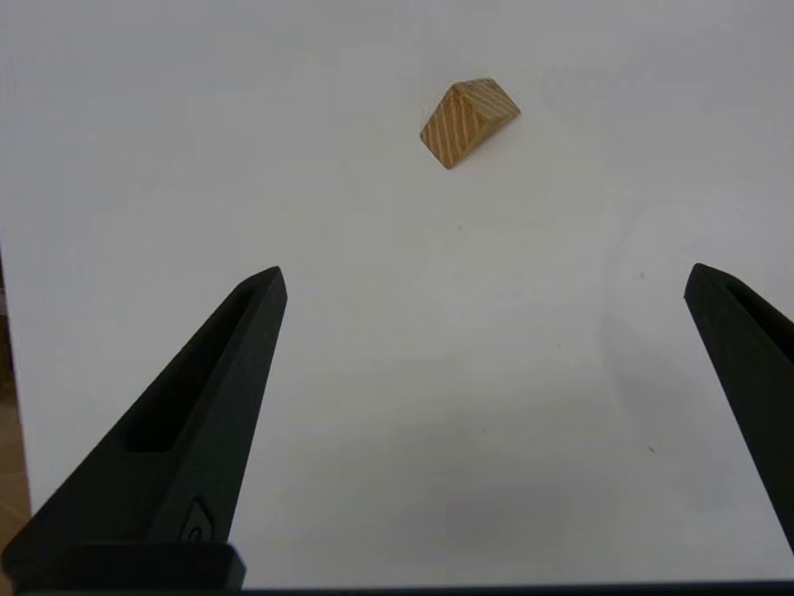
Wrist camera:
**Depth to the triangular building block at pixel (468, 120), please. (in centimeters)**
24.9cm.

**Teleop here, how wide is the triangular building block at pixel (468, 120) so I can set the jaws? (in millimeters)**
29mm.

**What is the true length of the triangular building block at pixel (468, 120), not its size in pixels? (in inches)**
1.9in.

